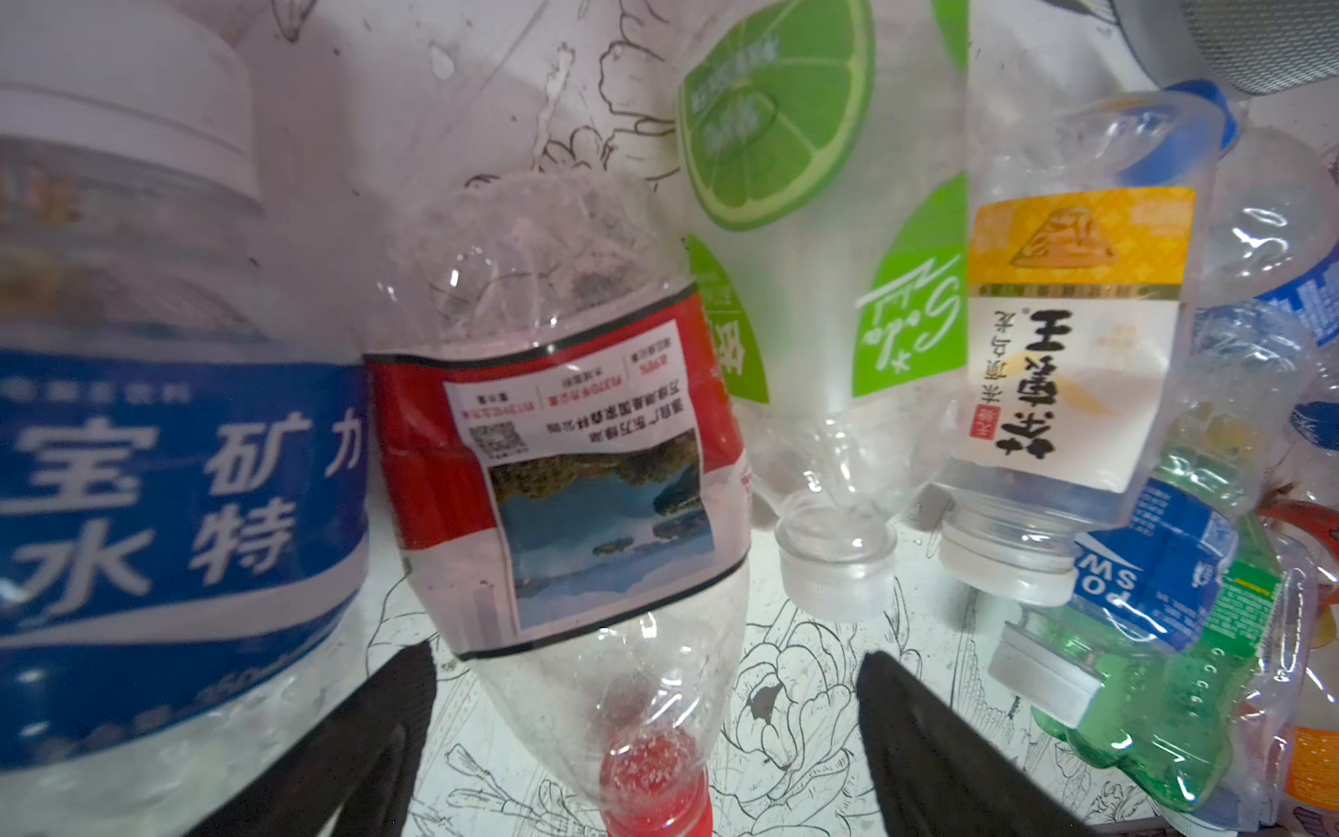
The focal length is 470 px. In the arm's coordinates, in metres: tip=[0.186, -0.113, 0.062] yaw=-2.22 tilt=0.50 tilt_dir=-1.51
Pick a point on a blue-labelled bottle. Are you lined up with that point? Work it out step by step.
Blue-labelled bottle: pixel (174, 472)
Going straight down, the gripper lands at: (578, 557)
Error right in the picture: about -0.066 m
Error up in the picture: about 0.048 m
Picture right, in the arm's axes = (cos(yaw), sin(yaw)) = (cos(-2.22), sin(-2.22)) = (-0.605, -0.797)
Picture up, in the arm's axes = (-sin(yaw), cos(yaw)) = (0.797, -0.605)
Move = error right * picture right + error up * picture up = -0.066 * (-0.605, -0.797) + 0.048 * (0.797, -0.605) = (0.078, 0.024) m
New position = tip + move = (0.186, -0.113) + (0.078, 0.024) = (0.264, -0.089) m
Distance to move = sqrt(0.078^2 + 0.024^2) = 0.082 m
Lined up (within 0.02 m)? 0.082 >= 0.02, so no
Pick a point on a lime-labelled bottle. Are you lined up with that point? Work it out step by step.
Lime-labelled bottle: pixel (798, 290)
Going straight down, the gripper lands at: (578, 557)
Error right in the picture: about 0.030 m
Error up in the picture: about 0.072 m
Picture right, in the arm's axes = (cos(yaw), sin(yaw)) = (cos(-2.22), sin(-2.22)) = (-0.605, -0.797)
Picture up, in the arm's axes = (-sin(yaw), cos(yaw)) = (0.797, -0.605)
Move = error right * picture right + error up * picture up = 0.030 * (-0.605, -0.797) + 0.072 * (0.797, -0.605) = (0.039, -0.067) m
New position = tip + move = (0.186, -0.113) + (0.039, -0.067) = (0.225, -0.180) m
Distance to move = sqrt(0.039^2 + (-0.067)^2) = 0.078 m
Lined up (within 0.02 m)? 0.078 >= 0.02, so no
